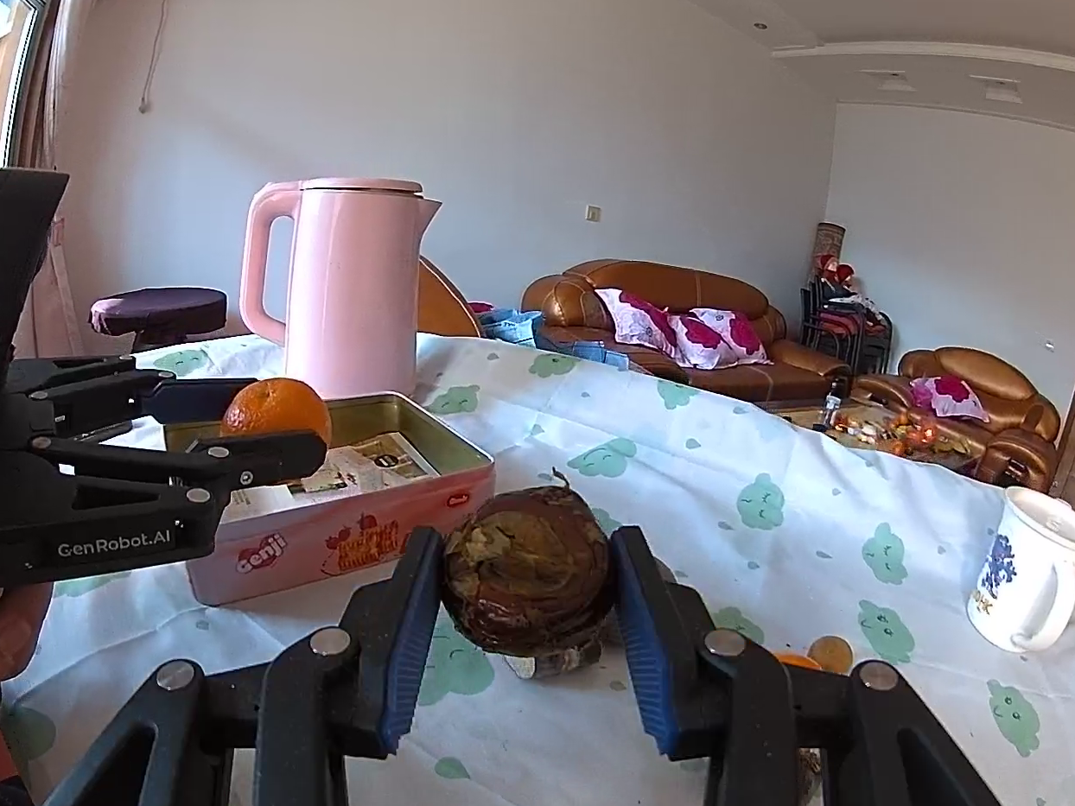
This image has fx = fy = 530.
Once the picture is rotated 180 degrees, which would have the larger top-origin y pixel value, the dark brown wrinkled fruit at pixel column 527, row 574 or the orange at pixel column 278, row 403?
The orange
If a radar at the camera scanned the scene, which of the kettle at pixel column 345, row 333 or the orange at pixel column 278, row 403 would give the shorter echo delay?
The orange
In pixel coordinates, is x of the orange at pixel column 278, row 403 minus x of the dark brown wrinkled fruit at pixel column 527, row 574 positive or negative?
Negative
Suppose the dark brown wrinkled fruit at pixel column 527, row 574 got nudged directly away from the orange at pixel column 278, row 403. Would it move to the left or right in the image?
Right
Which half of a mirrored copy of this photo contains the kettle, right or left?
Right
